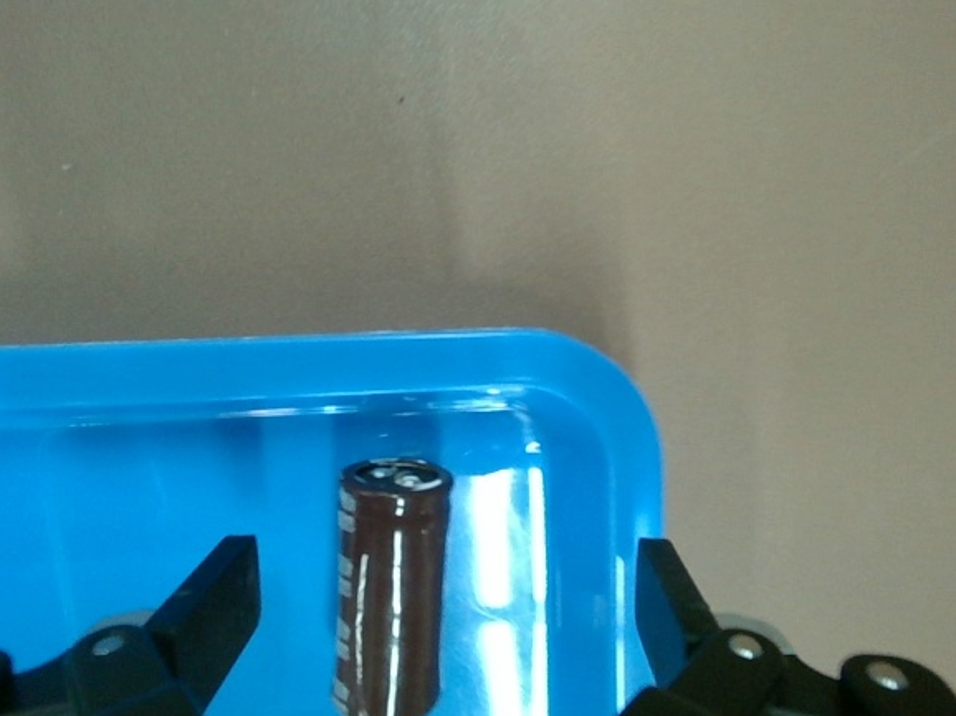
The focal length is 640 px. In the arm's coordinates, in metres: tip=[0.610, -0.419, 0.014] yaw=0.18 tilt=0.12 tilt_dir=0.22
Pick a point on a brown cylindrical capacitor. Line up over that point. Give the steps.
Brown cylindrical capacitor: at (392, 498)
Spot straight below the gripper: (448, 573)
Error right in the picture ≈ -0.013 m
Error up in the picture ≈ 0.024 m
Picture right, in the arm's axes = (cos(yaw), sin(yaw)) = (cos(0.18), sin(0.18)) = (0.984, 0.179)
Picture up, in the arm's axes = (-sin(yaw), cos(yaw)) = (-0.179, 0.984)
Move = error right × picture right + error up × picture up = -0.013 × (0.984, 0.179) + 0.024 × (-0.179, 0.984) = (-0.017, 0.021) m
New position = tip + move = (0.610, -0.419) + (-0.017, 0.021) = (0.593, -0.398) m
Length of the move = √((-0.017)² + 0.021²) = 0.027 m
Lined up before the move (within 0.02 m)? 0.027 ≥ 0.02, so no
